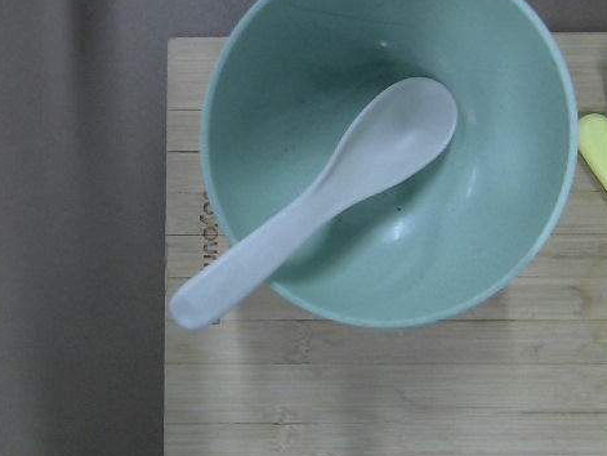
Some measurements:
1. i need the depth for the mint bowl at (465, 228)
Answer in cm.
25.3cm
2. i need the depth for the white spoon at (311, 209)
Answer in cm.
22.2cm
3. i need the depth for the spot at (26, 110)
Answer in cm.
32.5cm
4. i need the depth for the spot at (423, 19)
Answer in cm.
23.5cm
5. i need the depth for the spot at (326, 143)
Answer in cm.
26.7cm
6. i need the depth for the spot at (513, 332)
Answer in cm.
31.7cm
